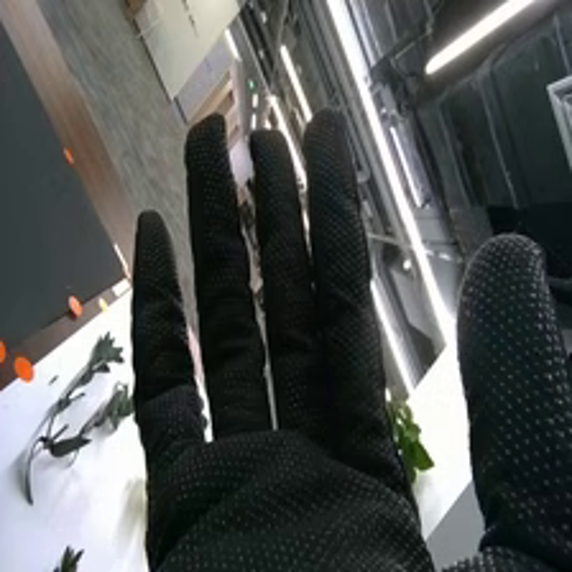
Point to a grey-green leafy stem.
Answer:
(67, 443)

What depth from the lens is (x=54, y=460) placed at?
191mm
